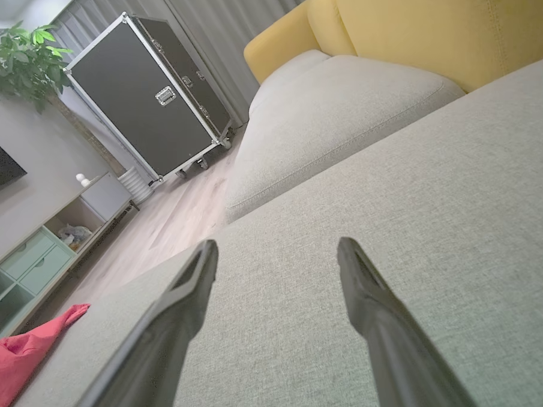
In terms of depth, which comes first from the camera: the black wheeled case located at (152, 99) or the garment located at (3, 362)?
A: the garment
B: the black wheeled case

A

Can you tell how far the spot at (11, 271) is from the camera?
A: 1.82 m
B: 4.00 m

A

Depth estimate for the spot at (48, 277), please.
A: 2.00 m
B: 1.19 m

A

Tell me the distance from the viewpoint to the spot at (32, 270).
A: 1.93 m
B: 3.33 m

A

